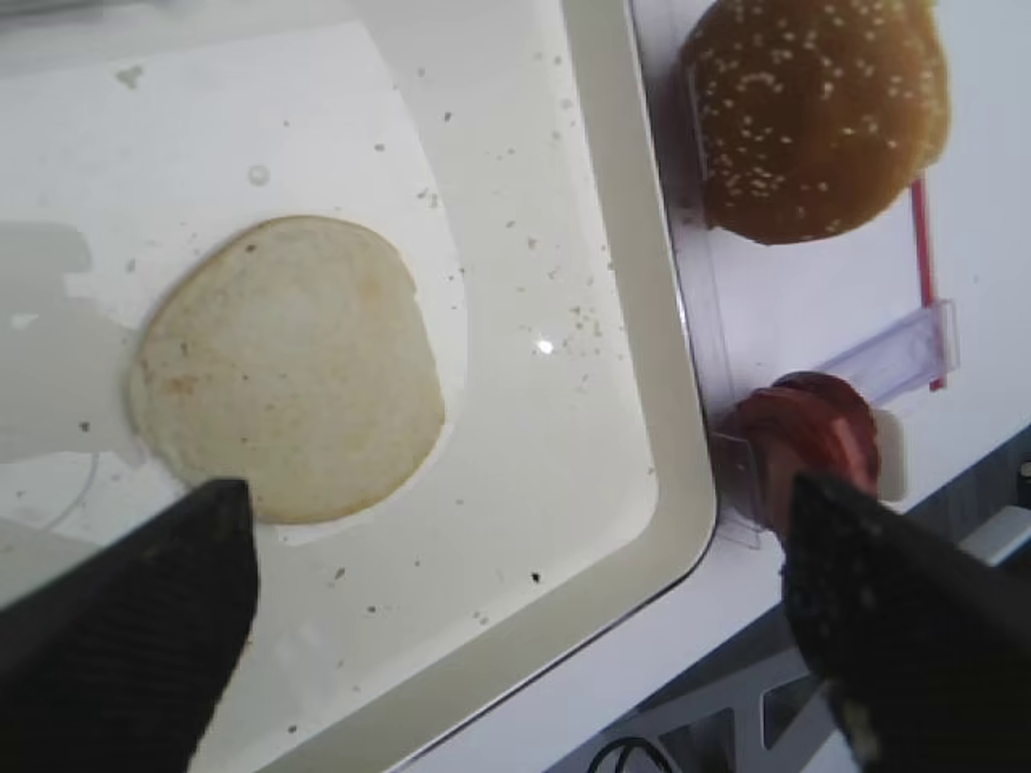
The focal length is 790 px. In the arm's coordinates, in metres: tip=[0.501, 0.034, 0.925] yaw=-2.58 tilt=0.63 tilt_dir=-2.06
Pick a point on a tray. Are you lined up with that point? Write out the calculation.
Tray: at (173, 124)
Spot straight below the gripper: (272, 416)
Gap right in the image ≈ -0.025 m
Gap up in the image ≈ 0.081 m
Image right, in the arm's axes = (cos(yaw), sin(yaw)) = (cos(-2.58), sin(-2.58)) = (-0.846, -0.533)
Image up, in the arm's axes = (-sin(yaw), cos(yaw)) = (0.533, -0.846)
Move = gap right × image right + gap up × image up = -0.025 × (-0.846, -0.533) + 0.081 × (0.533, -0.846) = (0.064, -0.055) m
Target = tip + move = (0.501, 0.034) + (0.064, -0.055) = (0.565, -0.021) m
Distance to move = √(0.064² + (-0.055)²) = 0.084 m
Lined up (within 0.02 m)? 0.084 ≥ 0.02, so no
